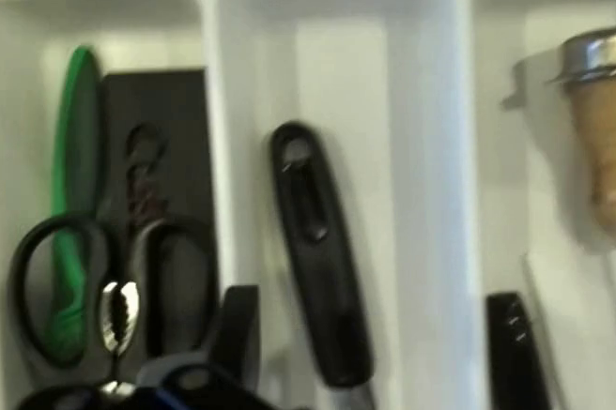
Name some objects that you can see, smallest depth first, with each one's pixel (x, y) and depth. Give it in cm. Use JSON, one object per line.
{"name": "black handled scissors", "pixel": [116, 307], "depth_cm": 26.4}
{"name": "green plastic utensil", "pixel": [78, 168], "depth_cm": 27.8}

